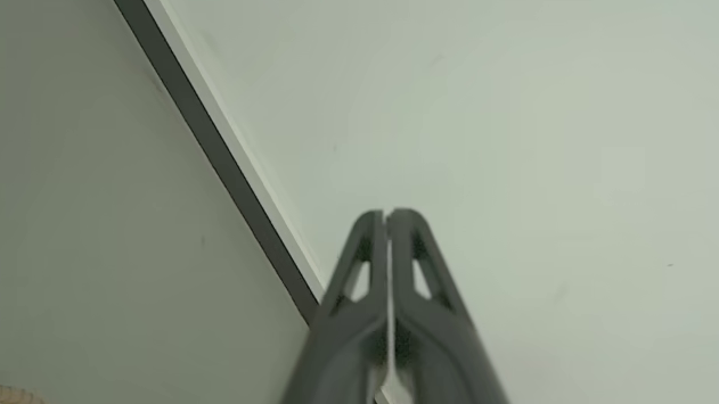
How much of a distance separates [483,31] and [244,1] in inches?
12.27

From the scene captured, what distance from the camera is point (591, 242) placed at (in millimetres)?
808

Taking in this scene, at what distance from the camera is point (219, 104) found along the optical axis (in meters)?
0.806

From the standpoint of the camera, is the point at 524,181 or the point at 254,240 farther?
the point at 254,240

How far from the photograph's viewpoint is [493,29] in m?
0.675

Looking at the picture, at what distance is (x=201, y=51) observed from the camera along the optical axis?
0.771 m

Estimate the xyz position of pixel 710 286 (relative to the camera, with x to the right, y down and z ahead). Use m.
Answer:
(0.522, 0.126, 0.806)

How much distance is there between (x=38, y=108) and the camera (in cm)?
60.3

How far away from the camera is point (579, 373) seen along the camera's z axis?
0.950 metres

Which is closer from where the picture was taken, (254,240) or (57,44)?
(57,44)

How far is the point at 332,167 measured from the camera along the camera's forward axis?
82.9 cm

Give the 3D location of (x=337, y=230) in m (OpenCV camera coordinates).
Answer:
(-0.033, 0.045, 0.888)

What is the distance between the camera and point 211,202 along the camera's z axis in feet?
2.774

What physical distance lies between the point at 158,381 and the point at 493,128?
0.529 metres

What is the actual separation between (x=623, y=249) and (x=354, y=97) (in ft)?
1.479

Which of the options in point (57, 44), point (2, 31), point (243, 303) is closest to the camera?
point (2, 31)

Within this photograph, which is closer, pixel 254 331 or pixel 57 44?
pixel 57 44

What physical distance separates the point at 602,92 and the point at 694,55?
111mm

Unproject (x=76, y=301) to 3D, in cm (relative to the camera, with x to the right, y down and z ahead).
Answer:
(-29.6, 10.4, 59.3)

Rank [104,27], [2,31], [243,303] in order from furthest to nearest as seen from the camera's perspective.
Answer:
[243,303] > [104,27] > [2,31]

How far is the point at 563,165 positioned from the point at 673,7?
23.6cm

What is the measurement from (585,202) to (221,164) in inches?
21.28

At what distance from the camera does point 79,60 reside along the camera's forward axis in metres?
0.671
